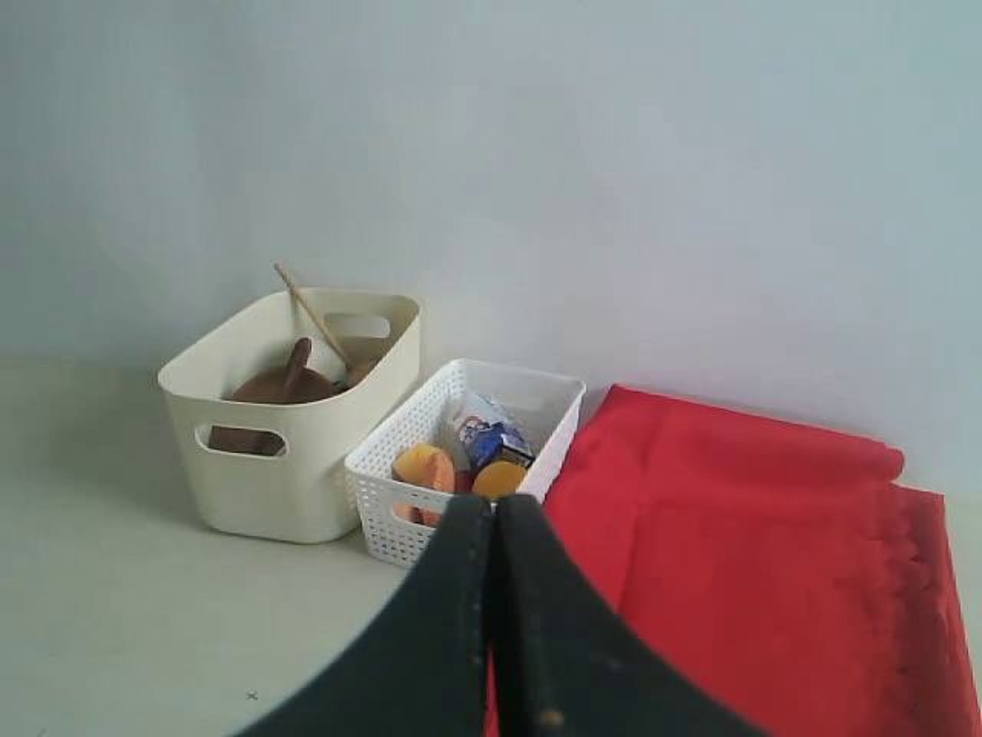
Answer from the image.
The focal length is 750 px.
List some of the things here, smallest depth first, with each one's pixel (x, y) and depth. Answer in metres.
- red cloth: [784, 568], 0.597 m
- white plastic basket: [299, 495], 0.624 m
- orange toy food: [439, 475], 0.644 m
- orange toy food: [410, 467], 0.665 m
- blue and white package: [482, 427], 0.702 m
- white plastic basket: [545, 407], 0.750 m

